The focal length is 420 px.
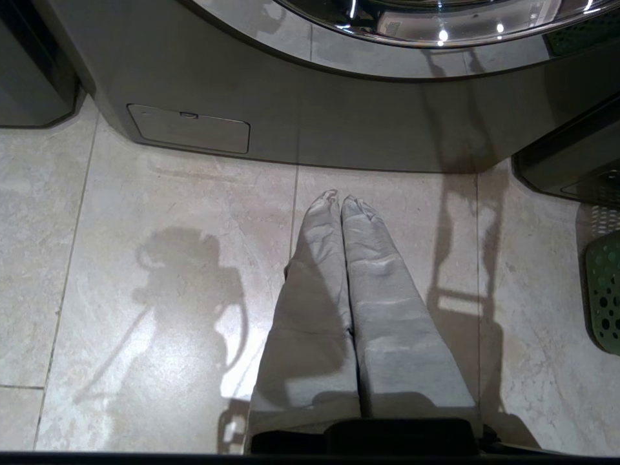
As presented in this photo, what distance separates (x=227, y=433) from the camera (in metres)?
0.623

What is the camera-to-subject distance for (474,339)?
0.718 meters

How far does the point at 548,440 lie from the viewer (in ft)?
2.306

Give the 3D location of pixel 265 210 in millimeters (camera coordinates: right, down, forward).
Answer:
(-75, -37, 705)

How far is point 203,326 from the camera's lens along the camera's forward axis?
651 mm

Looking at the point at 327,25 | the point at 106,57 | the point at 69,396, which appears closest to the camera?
the point at 327,25

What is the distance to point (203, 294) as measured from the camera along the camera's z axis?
2.168ft

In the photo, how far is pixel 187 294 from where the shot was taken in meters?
0.657

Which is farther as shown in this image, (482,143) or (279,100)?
(482,143)

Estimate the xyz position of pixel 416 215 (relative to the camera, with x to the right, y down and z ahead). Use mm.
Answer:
(186, -31, 747)

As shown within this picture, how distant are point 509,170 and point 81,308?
2.526 feet

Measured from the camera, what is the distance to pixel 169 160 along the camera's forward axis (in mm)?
693

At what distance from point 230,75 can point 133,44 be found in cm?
10.1

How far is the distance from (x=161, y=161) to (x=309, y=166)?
0.806 feet

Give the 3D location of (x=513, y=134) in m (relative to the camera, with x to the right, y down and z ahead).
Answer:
(0.286, -0.139, 0.602)

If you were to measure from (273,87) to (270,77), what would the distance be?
0.060ft

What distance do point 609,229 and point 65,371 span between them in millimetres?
973

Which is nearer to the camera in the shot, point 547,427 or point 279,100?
point 279,100

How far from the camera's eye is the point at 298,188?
0.722 m

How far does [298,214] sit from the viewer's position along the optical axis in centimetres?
71.2

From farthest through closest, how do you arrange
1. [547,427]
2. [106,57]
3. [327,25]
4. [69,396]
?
[547,427] → [69,396] → [106,57] → [327,25]

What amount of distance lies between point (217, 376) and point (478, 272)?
0.472 metres

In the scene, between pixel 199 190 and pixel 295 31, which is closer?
pixel 295 31
